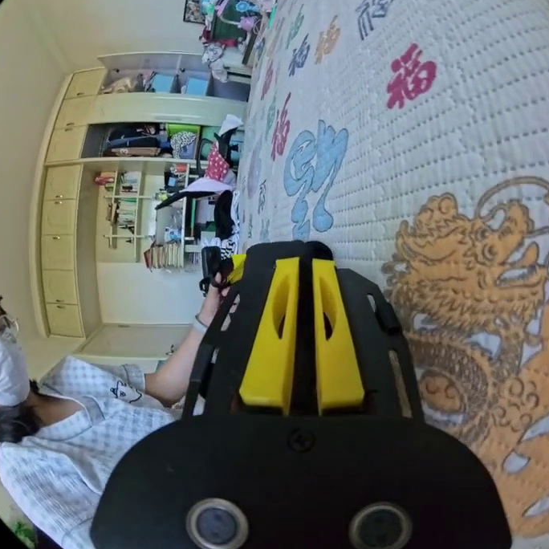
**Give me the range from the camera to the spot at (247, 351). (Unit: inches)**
2.9in.

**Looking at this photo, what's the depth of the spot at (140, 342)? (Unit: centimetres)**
257.0cm.

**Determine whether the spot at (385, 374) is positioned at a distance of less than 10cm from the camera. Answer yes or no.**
Yes.

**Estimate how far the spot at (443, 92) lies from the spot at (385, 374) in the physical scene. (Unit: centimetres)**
14.7cm.

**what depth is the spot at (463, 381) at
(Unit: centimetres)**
7.7cm.

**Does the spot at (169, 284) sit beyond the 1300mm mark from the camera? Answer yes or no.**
Yes.

